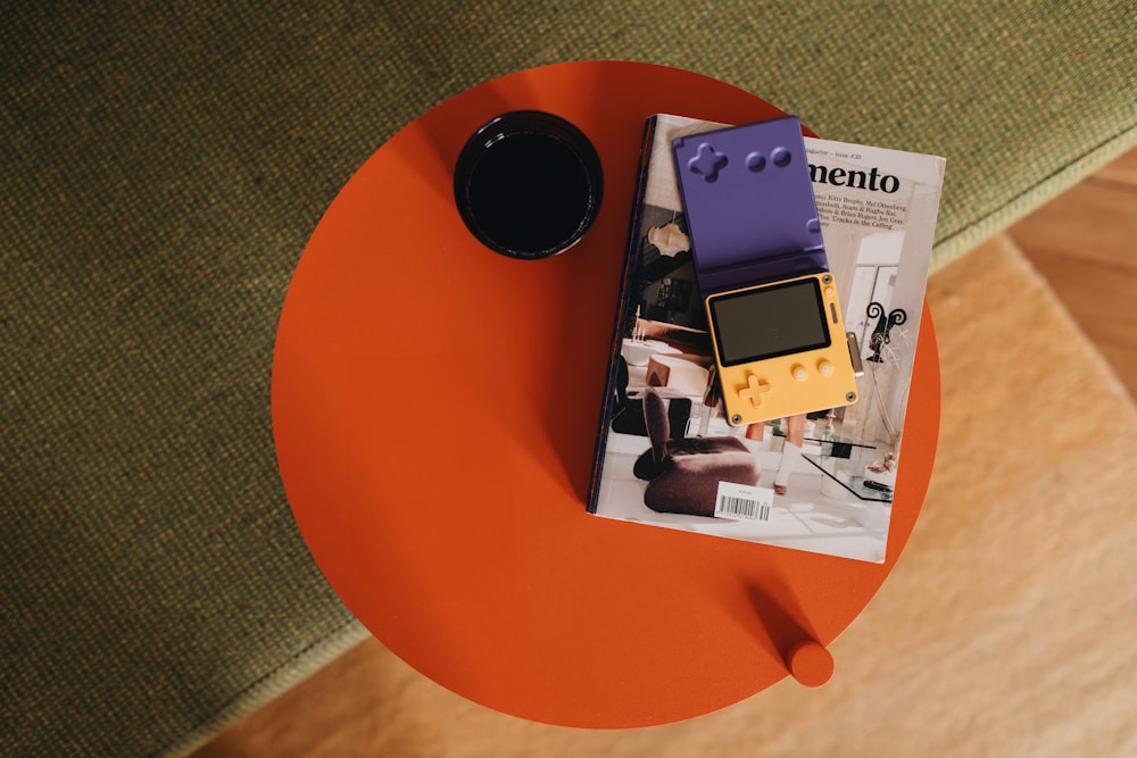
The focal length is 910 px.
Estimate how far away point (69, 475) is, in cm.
77.1
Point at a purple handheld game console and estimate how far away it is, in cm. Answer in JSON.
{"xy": [764, 271], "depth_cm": 52.5}
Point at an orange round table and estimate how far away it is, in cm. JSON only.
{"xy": [513, 435], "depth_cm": 57.2}
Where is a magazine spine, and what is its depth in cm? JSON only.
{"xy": [622, 310], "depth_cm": 53.8}
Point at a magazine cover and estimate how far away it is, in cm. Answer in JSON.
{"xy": [680, 381], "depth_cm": 53.4}
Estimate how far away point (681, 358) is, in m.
0.533
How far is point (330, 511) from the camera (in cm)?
56.8
